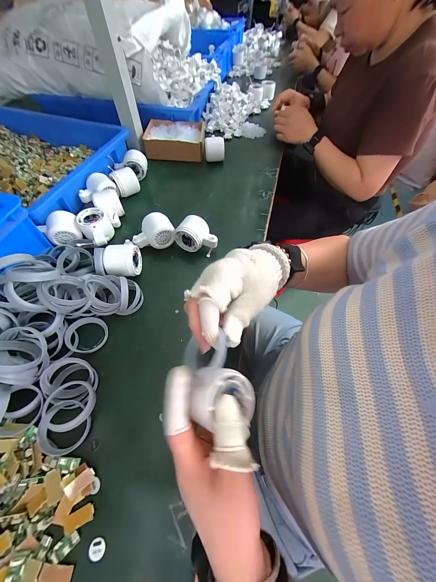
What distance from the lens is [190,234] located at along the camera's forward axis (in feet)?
1.351

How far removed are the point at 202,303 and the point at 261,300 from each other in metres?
0.065

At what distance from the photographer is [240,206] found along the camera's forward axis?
536mm

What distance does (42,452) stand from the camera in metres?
0.259

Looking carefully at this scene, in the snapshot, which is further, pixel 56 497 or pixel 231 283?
pixel 56 497

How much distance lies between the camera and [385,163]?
1.988 ft

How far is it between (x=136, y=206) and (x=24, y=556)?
0.592 metres

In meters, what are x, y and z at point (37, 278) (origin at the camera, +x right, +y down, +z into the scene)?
(-0.245, -0.017, 0.289)

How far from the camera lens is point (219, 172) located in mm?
631

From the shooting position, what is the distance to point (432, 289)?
0.172 metres

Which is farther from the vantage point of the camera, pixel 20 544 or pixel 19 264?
pixel 19 264

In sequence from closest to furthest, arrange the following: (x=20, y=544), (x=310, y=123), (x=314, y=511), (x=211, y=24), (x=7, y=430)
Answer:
(x=314, y=511) → (x=20, y=544) → (x=7, y=430) → (x=310, y=123) → (x=211, y=24)

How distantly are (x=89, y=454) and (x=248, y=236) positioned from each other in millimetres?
459

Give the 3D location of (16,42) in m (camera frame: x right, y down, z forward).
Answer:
(-0.590, -0.729, 0.626)

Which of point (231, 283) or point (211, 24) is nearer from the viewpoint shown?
point (231, 283)

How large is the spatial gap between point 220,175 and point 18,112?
2.094ft

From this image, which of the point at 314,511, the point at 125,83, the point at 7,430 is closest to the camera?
the point at 314,511

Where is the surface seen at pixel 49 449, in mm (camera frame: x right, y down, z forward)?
(-206, 195, 262)

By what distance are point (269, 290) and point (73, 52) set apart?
2.949 feet

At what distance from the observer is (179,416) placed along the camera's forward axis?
7.47 inches

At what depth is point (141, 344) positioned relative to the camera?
357 millimetres

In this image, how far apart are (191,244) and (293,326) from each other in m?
0.308

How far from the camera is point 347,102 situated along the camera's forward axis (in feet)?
2.139
